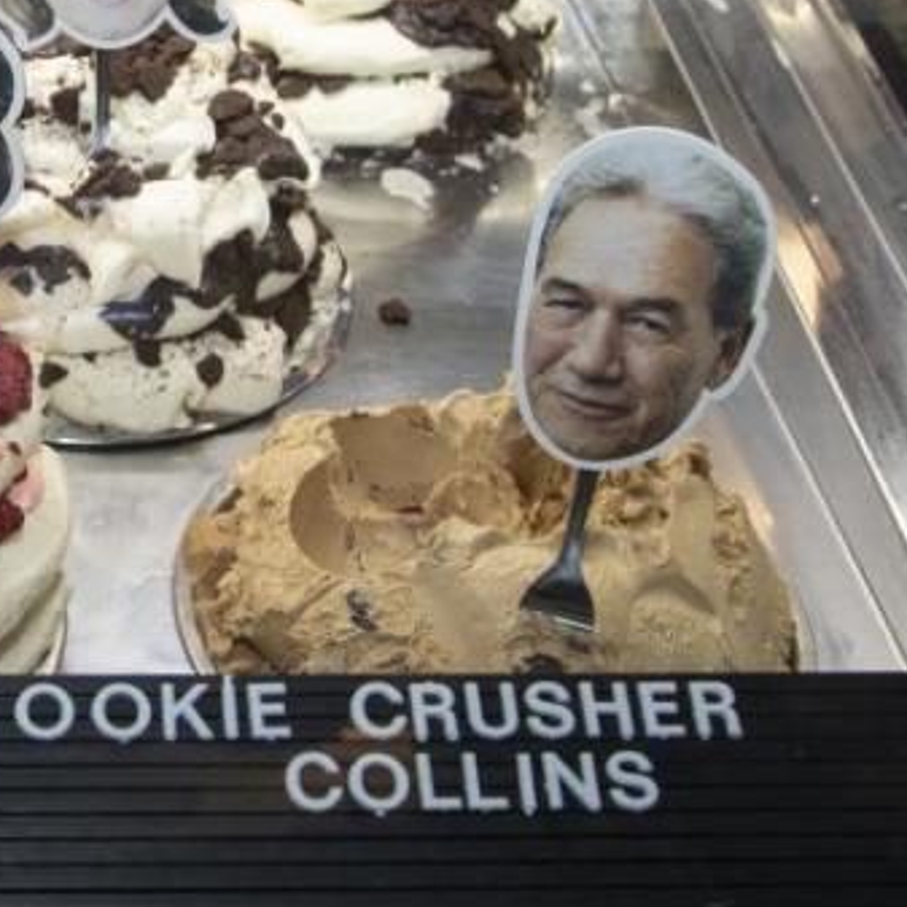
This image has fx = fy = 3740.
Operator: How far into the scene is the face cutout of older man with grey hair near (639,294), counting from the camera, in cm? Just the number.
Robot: 136.3
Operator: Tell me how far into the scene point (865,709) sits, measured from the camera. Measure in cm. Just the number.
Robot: 128.3
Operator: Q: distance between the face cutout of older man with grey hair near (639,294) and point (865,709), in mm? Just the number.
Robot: 177
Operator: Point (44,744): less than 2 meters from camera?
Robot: Yes
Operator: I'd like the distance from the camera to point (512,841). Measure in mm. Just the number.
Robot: 1245
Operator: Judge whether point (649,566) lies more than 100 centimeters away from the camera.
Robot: Yes
